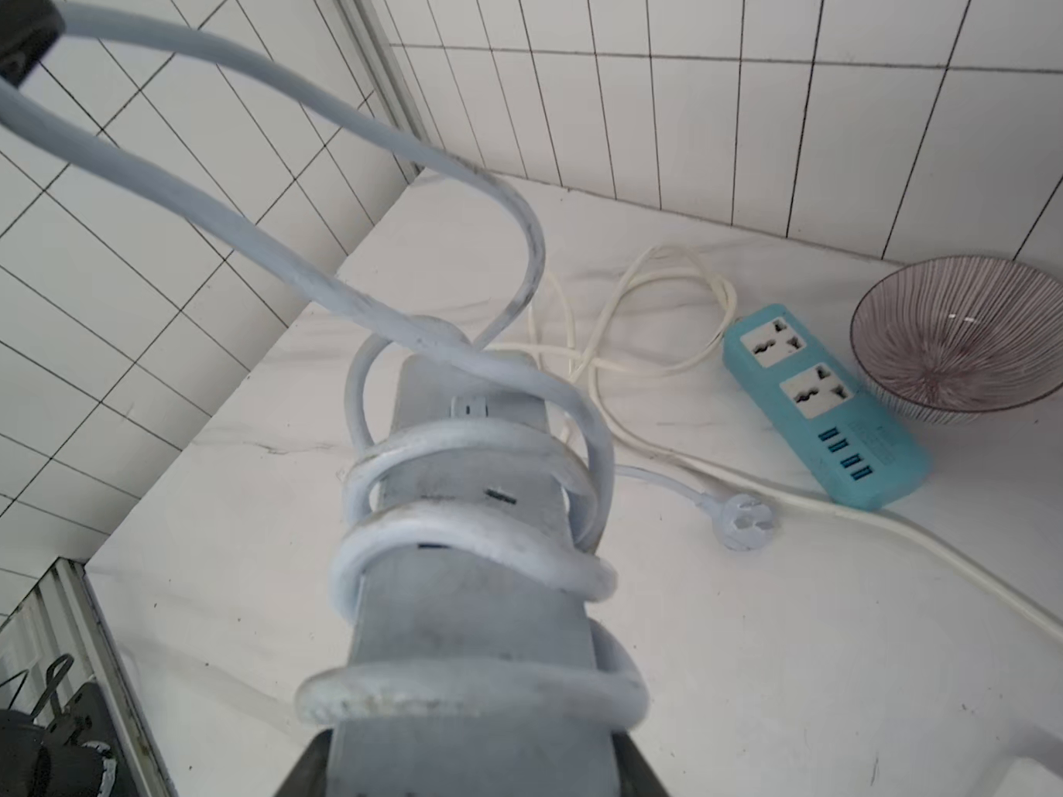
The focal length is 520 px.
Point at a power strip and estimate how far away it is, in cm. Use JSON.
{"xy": [868, 462], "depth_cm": 33.8}
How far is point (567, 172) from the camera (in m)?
0.60
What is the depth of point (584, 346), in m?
0.51
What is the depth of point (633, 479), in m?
0.43
